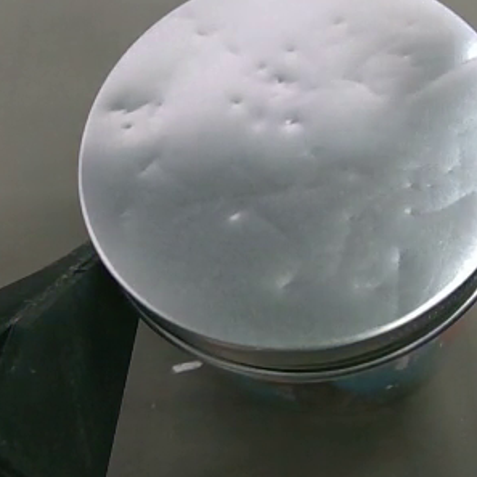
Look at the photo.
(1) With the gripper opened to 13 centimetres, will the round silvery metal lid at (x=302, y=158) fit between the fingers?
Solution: Yes.
